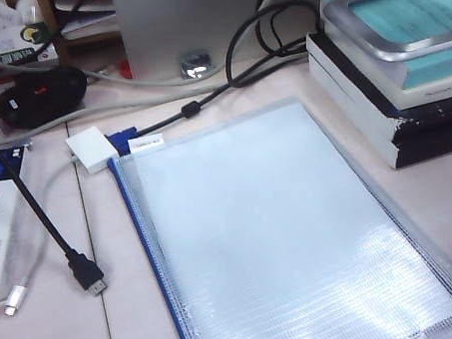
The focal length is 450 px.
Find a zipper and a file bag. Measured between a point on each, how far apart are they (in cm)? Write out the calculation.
Zipper: at (163, 278), depth ≈ 40.8 cm
File bag: at (292, 250), depth ≈ 42.5 cm
Difference in the image plane ≈ 12.1 cm
Depth difference = 42.5 - 40.8 = 1.7 cm
Straight-line distance = sqrt(difference in the image plane^2 + depth difference^2) = sqrt(12.1^2 + 1.7^2) = 12.2 cm
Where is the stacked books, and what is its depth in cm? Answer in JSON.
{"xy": [427, 61], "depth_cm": 45.7}
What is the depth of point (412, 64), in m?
0.454
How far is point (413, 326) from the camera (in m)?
0.369
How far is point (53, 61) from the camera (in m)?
0.590
